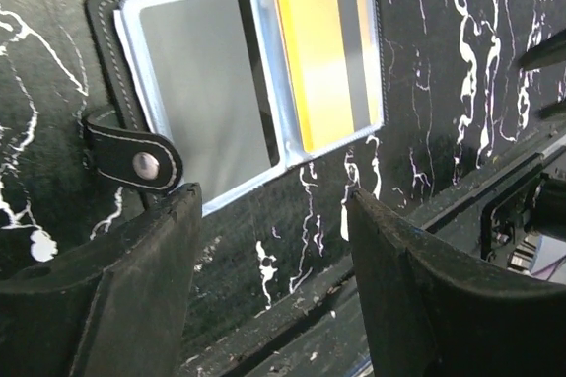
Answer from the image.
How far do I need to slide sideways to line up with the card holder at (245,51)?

left by 1.3cm

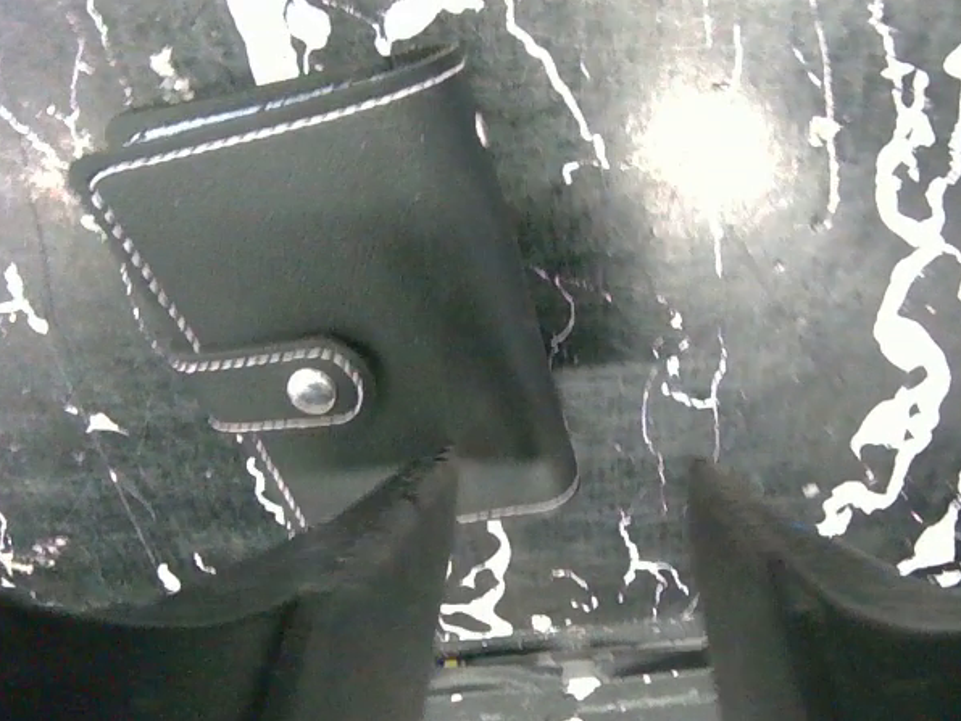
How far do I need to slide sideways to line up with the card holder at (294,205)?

left by 4.9cm

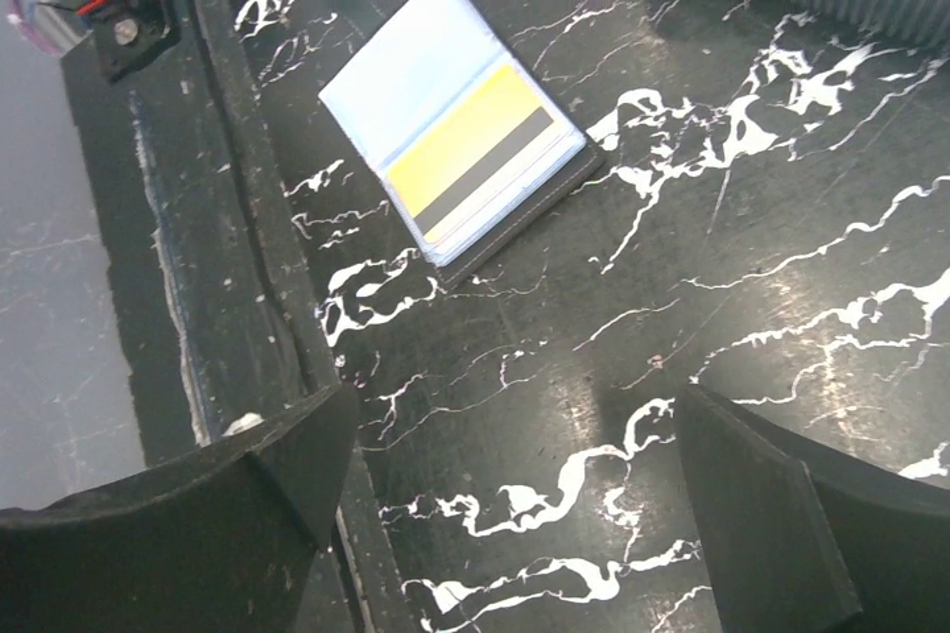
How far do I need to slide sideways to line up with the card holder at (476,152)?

left by 1.9cm

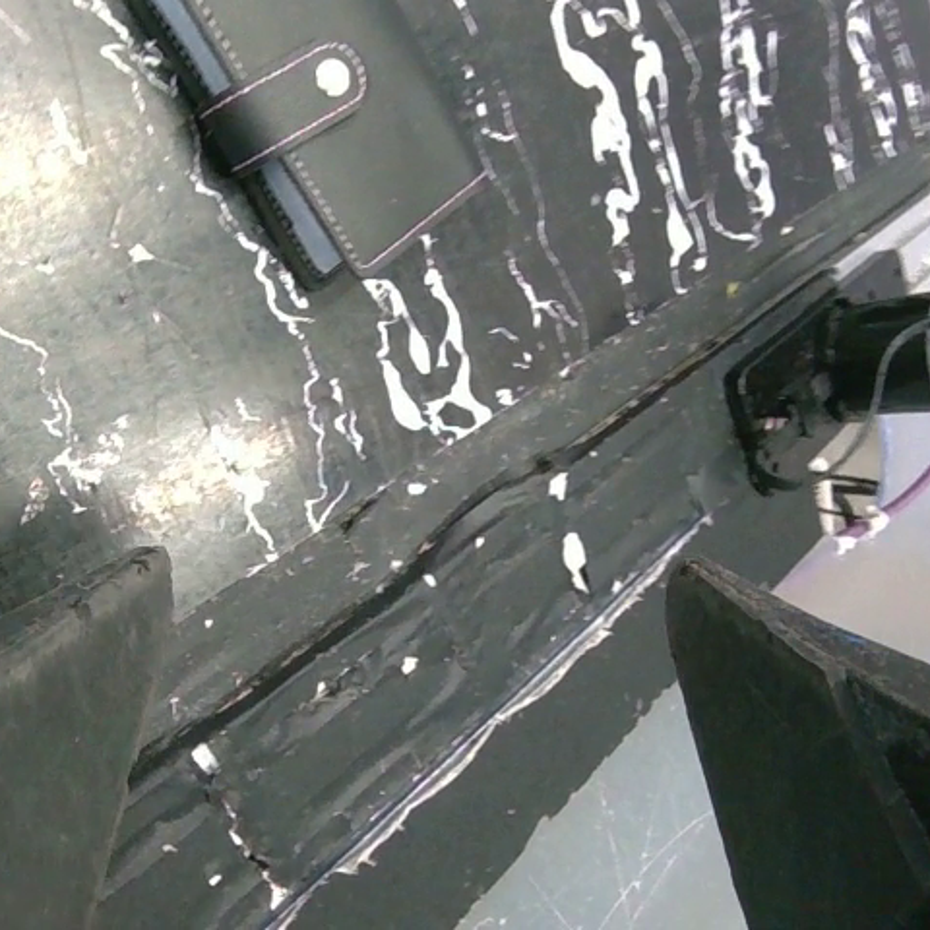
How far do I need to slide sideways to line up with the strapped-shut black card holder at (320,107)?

left by 2.8cm

